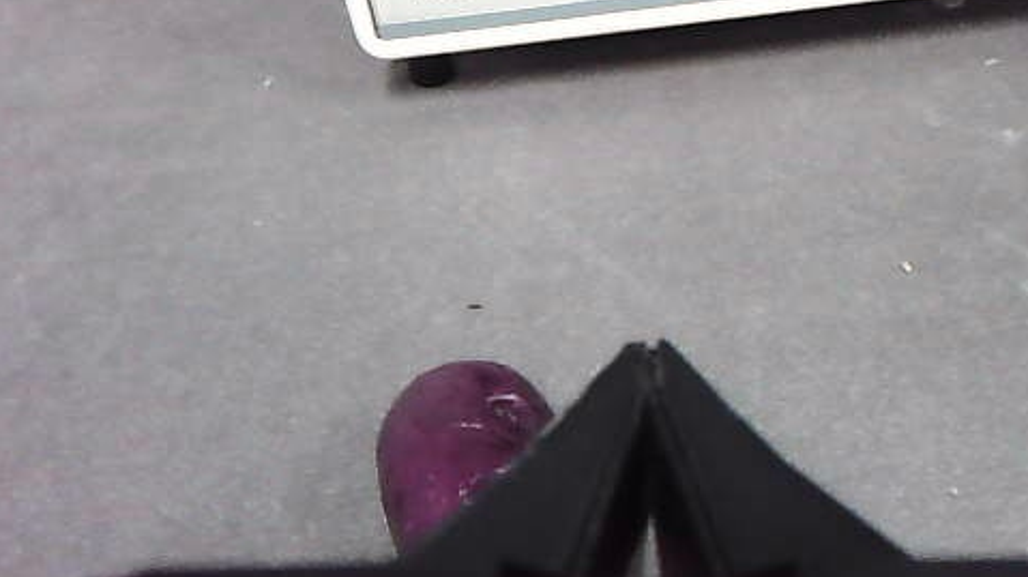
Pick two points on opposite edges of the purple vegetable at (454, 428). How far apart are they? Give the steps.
Actual span ≈ 3.9 cm
Opposite edges: (380, 493), (517, 374)
Apparent span = √((517 − 380)² + (493 − 374)²) = 181 px
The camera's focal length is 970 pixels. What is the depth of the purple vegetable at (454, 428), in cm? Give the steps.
Distance from the camera = focal length × actual span ÷ apparent span = 970 × 3.9 ÷ 181 = 20.9 cm
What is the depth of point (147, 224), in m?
0.356
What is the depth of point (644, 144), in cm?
36.8
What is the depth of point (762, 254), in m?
0.312
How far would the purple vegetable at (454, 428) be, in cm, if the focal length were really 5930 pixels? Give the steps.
Distance from the camera = focal length × actual span ÷ apparent span = 5930 × 3.9 ÷ 181 = 127.8 cm
